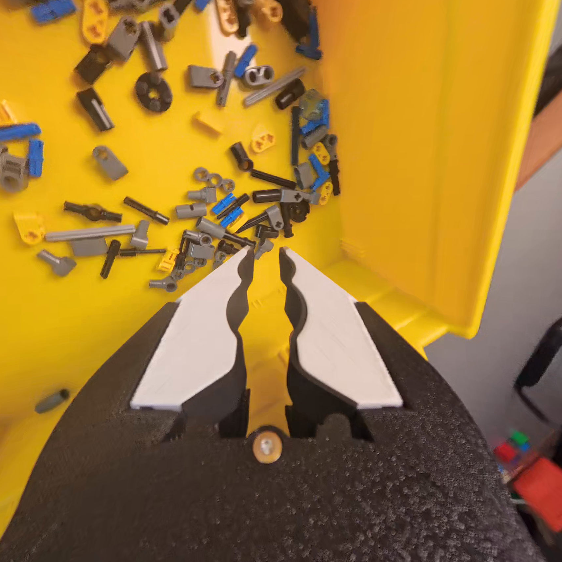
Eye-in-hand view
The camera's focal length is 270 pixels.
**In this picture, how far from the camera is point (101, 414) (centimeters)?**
6.0cm

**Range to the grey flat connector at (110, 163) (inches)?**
4.6in

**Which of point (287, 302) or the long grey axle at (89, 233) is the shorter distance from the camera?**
point (287, 302)

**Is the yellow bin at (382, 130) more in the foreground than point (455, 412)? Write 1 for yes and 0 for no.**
0

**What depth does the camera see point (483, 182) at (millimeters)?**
110mm

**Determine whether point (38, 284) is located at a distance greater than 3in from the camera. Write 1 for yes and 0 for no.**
1

